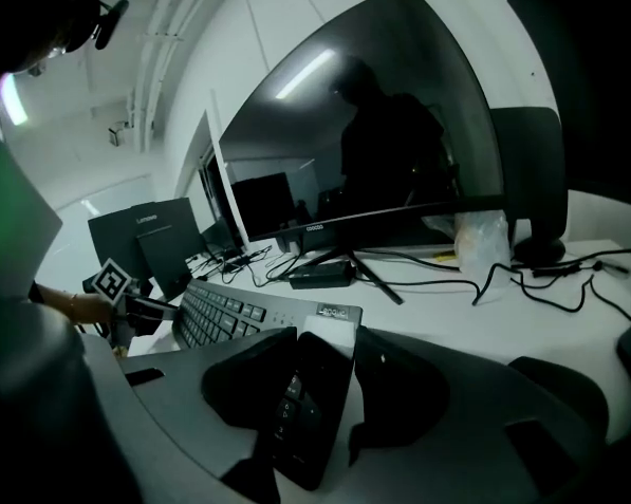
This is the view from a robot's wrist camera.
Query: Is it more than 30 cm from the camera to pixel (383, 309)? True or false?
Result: false
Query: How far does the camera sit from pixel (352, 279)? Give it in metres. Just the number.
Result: 0.299
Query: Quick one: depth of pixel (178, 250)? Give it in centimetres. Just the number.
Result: 63.7
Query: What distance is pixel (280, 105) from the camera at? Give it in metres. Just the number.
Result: 0.244
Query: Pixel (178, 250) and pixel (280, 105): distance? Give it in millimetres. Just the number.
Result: 765
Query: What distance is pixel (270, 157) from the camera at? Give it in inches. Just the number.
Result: 12.5
